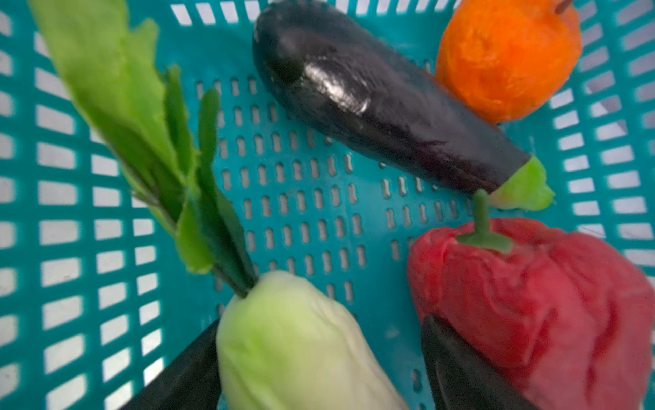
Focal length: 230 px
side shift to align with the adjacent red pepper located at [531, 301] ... right: 5.8 centimetres
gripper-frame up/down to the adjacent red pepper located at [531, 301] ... up: 3.6 centimetres
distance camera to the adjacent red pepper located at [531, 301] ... 6.3 centimetres
